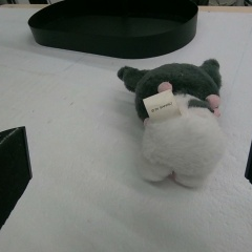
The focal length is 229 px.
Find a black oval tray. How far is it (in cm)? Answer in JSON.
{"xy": [111, 47], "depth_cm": 30.2}
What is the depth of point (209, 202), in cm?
14.8
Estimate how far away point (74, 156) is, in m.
0.194
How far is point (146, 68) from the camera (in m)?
0.278
